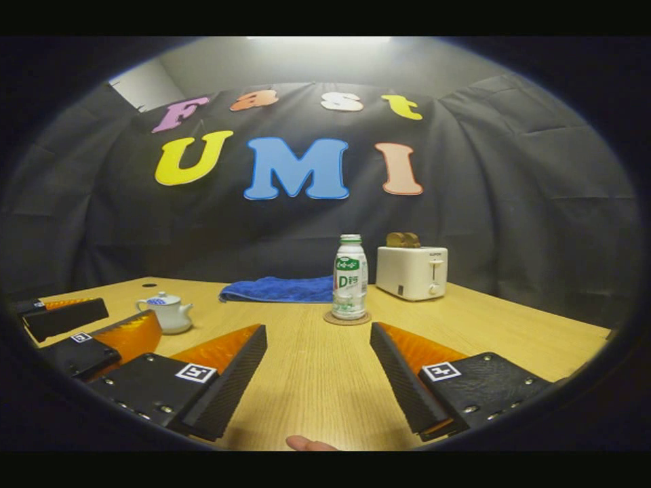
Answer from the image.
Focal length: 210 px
What's the z-distance of the bottle at (350, 277) from the camera?
36.3 cm
From where this photo was taken, how far away is the point at (303, 164)?
62.5 cm
how much deeper in the frame is the point at (390, 146) than the point at (399, 316)
28.0 cm
Give an estimate of the distance between the bottle at (350, 277) and the point at (236, 165).
55.6 cm
